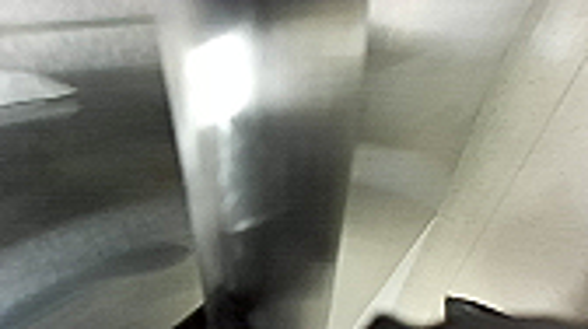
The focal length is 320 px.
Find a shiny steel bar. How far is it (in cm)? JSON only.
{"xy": [264, 54], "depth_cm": 5.8}
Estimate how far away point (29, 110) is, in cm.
10.0
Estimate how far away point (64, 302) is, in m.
0.135
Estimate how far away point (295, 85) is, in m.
0.062
